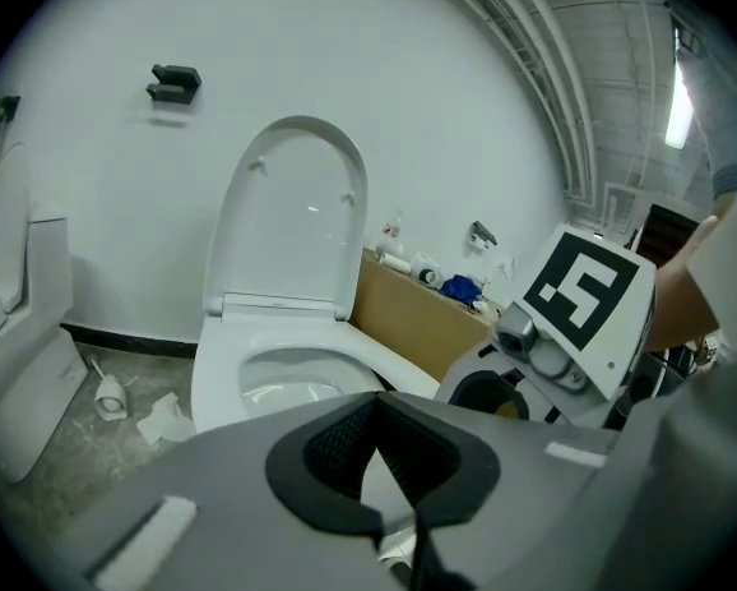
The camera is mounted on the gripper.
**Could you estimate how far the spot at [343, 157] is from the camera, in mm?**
485 mm

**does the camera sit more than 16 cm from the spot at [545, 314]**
nope

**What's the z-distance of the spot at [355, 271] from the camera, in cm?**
55.6 cm

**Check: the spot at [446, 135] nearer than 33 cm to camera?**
nope

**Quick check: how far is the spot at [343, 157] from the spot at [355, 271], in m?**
0.332 m

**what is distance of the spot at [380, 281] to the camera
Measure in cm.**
53.3 cm

